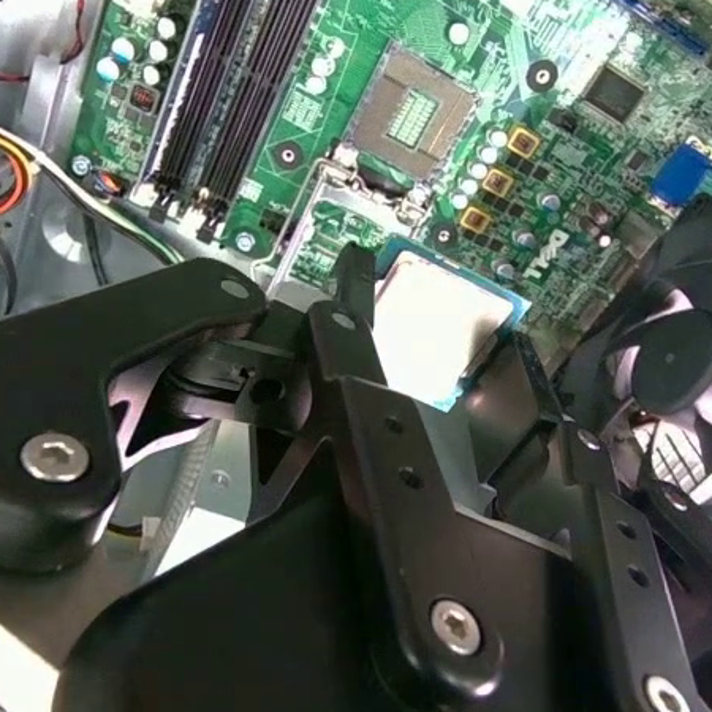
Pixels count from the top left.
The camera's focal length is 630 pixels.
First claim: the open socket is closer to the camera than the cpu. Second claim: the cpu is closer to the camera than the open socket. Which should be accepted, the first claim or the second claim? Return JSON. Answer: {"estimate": "the second claim"}
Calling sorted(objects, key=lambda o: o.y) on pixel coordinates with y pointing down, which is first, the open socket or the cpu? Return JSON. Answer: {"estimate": "the open socket"}
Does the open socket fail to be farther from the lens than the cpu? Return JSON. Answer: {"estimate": "no"}
